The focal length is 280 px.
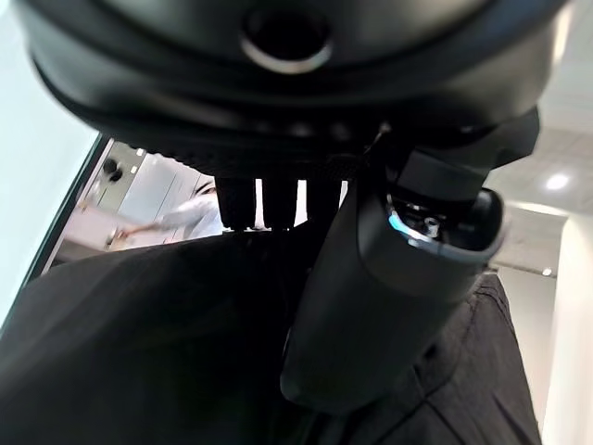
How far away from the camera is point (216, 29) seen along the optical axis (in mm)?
46

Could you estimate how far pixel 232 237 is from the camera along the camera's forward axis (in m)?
0.141

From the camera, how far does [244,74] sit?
51 mm

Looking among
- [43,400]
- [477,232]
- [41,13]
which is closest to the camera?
[41,13]

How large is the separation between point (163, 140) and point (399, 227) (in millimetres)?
58

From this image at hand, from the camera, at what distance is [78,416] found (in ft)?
0.308

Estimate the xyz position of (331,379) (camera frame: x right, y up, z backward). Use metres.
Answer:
(0.007, -0.047, -0.090)

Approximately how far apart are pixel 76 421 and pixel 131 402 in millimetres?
17

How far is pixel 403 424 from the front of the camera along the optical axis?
0.097m

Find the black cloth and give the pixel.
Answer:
(139,352)

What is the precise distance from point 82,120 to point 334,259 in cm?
6.8

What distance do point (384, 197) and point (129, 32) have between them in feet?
0.187

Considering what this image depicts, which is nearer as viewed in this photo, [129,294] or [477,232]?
[477,232]

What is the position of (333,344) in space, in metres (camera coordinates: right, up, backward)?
(0.007, -0.033, -0.083)

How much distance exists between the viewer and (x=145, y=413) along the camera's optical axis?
9.6 centimetres

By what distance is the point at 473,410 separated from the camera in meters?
0.104

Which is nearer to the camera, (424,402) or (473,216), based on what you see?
(473,216)

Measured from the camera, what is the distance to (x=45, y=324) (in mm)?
125
